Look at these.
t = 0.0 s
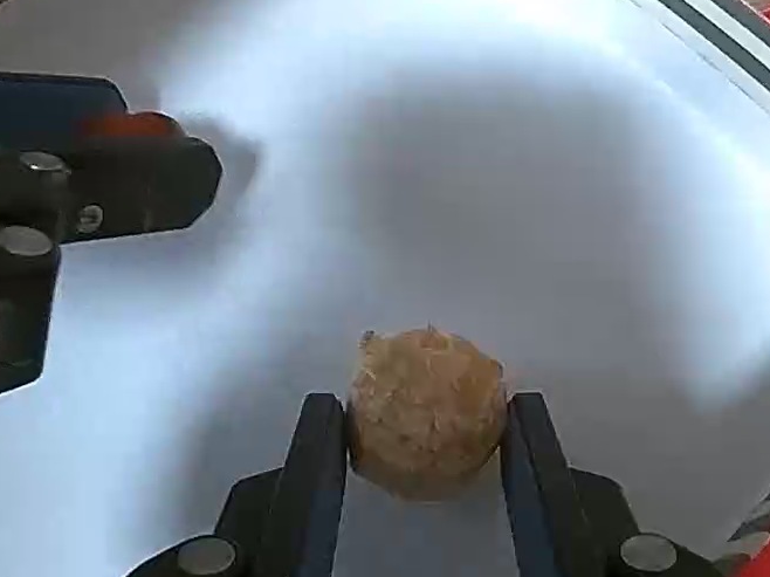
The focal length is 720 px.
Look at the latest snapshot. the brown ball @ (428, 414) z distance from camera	112 millimetres
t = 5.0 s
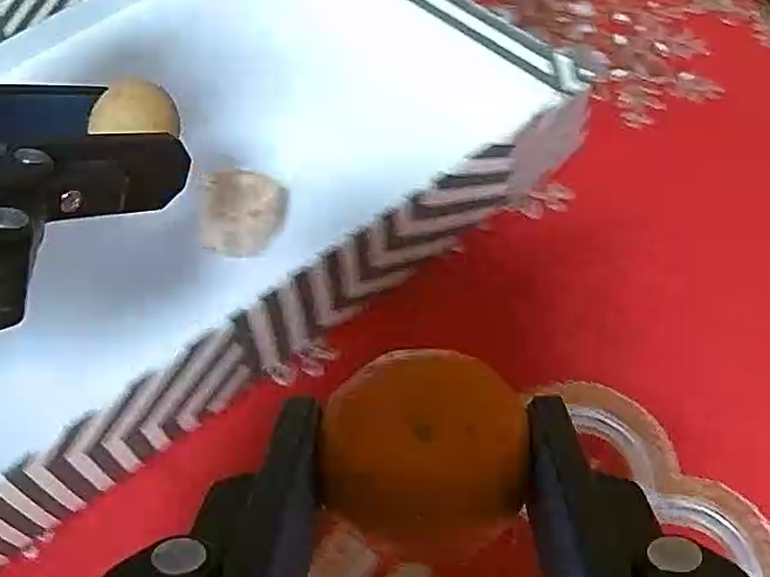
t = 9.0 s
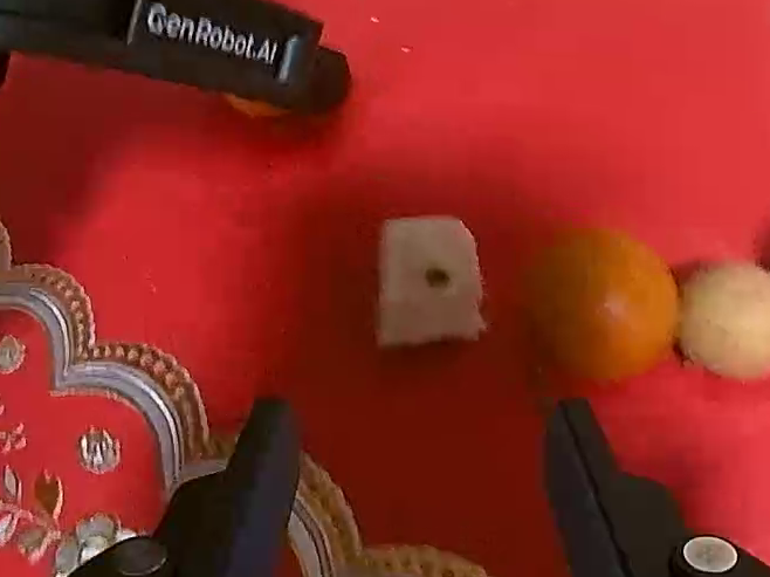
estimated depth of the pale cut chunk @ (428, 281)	151 millimetres
